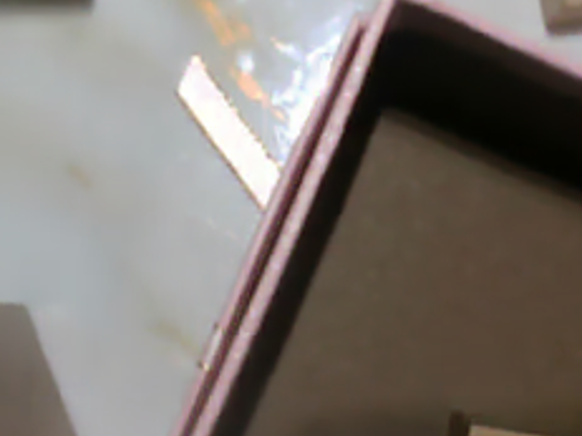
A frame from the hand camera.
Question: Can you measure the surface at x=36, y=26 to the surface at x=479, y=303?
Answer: 5.0 inches

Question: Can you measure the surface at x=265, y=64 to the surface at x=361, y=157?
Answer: 1.3 inches

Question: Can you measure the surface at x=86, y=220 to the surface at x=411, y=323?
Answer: 3.2 inches

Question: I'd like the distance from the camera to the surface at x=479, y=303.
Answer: 10.6 inches

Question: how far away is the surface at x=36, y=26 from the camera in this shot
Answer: 11.1 inches

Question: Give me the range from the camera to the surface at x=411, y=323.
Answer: 10.6 inches

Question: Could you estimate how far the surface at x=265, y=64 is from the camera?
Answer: 11.0 inches

